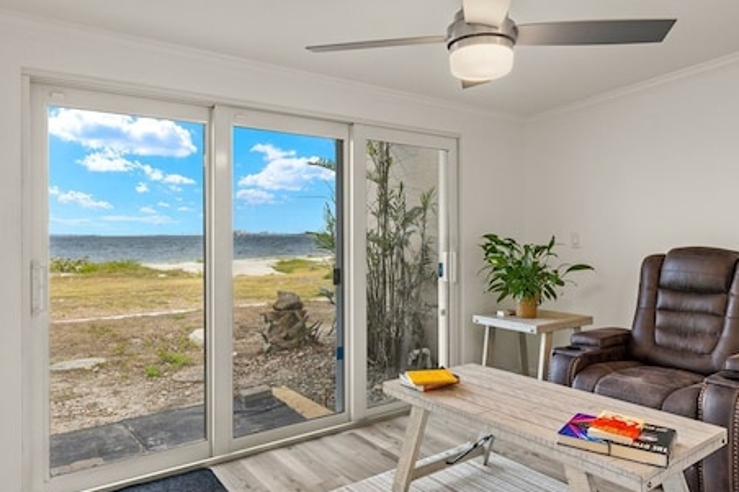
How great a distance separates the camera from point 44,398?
2662 millimetres

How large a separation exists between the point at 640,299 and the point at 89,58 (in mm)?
3560

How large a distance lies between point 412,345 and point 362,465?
123 centimetres

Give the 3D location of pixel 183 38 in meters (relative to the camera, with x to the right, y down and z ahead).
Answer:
(-0.99, -1.11, 2.78)

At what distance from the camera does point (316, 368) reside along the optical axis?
3592mm

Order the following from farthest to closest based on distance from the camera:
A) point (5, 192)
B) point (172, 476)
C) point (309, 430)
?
point (309, 430) > point (172, 476) > point (5, 192)

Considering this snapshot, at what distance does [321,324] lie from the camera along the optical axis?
11.9 feet

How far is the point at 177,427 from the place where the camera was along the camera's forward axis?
307cm

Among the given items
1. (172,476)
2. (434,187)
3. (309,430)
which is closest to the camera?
(172,476)

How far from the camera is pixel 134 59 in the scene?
2.78 m

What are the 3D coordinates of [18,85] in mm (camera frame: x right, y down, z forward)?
(-1662, -761, 2491)

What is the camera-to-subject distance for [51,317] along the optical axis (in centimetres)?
269

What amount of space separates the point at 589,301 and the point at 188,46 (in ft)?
11.2

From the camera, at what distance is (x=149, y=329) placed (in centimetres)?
298

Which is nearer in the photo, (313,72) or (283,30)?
(283,30)

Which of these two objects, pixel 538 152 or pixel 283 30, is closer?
pixel 283 30

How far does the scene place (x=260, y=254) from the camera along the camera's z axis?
3316 mm

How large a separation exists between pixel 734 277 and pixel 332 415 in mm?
2652

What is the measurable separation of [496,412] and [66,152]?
2470mm

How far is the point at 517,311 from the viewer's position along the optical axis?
154 inches

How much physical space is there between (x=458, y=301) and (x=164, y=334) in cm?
226

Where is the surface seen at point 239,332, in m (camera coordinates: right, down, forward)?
(-0.80, 0.53, 3.25)

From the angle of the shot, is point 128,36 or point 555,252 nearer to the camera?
point 128,36
